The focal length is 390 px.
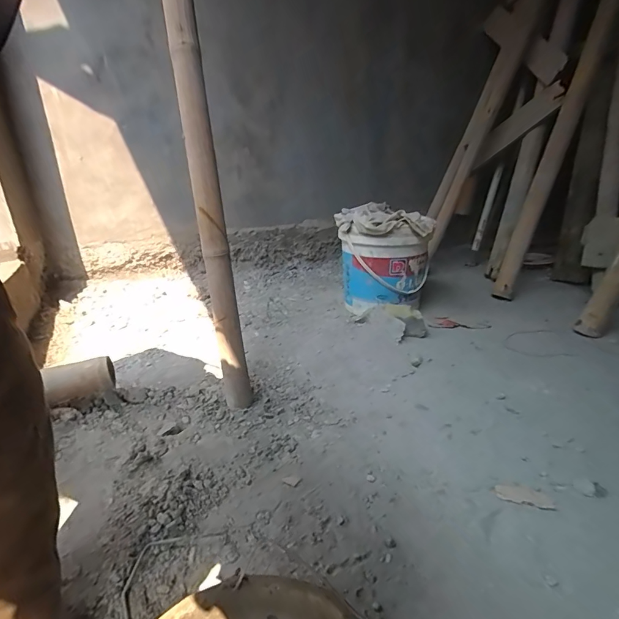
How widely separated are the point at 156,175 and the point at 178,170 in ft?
0.28

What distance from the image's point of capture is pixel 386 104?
177.3 cm

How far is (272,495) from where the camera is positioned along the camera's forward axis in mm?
635

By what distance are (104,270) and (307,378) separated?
1.03m

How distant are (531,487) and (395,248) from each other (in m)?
0.71

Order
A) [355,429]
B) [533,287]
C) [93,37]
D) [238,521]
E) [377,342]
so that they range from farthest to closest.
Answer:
[533,287]
[93,37]
[377,342]
[355,429]
[238,521]

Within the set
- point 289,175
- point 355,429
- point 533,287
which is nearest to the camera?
point 355,429

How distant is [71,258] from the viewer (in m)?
1.46

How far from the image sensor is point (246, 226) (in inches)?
66.32

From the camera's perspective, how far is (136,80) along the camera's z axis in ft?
4.47

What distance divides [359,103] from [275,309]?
1069 millimetres

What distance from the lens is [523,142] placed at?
172.4 centimetres

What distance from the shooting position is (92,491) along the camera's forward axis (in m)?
0.65

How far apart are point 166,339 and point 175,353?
0.442 ft

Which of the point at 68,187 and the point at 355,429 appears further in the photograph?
the point at 68,187

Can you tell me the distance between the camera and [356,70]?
5.697 ft

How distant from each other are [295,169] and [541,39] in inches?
44.55

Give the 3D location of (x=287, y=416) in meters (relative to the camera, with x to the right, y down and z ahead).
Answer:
(-0.046, 0.225, 0.824)

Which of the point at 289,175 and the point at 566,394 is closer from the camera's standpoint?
the point at 566,394

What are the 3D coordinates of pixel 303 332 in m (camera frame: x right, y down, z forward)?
(-0.020, 0.072, 1.233)

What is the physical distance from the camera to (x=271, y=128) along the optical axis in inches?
66.76

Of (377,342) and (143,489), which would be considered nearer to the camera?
(143,489)

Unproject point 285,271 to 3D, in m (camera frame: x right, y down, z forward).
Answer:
(-0.109, -0.170, 1.769)
